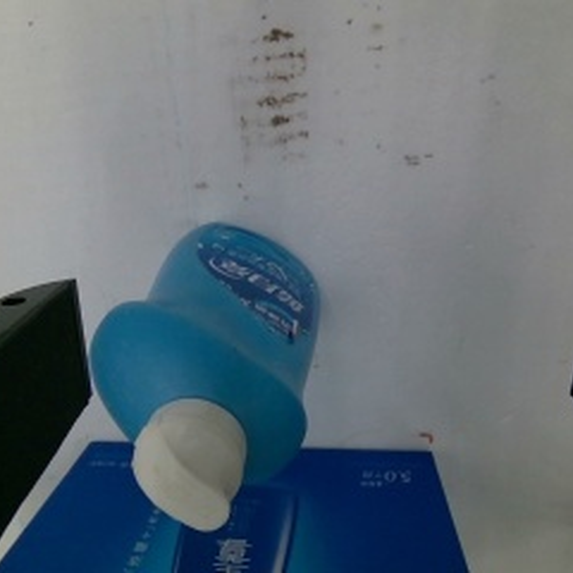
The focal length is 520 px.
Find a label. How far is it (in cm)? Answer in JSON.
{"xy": [263, 278], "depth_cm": 25.3}
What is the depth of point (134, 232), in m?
0.326
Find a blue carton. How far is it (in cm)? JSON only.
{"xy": [349, 514], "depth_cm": 30.3}
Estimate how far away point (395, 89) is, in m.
0.290
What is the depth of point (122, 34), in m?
0.290
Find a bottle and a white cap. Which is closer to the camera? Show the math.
Bottle: pixel (201, 352), depth: about 17.1 cm
White cap: pixel (189, 440), depth: about 14.5 cm
Compare the depths: 14.5 < 17.1
Closer to the camera: white cap
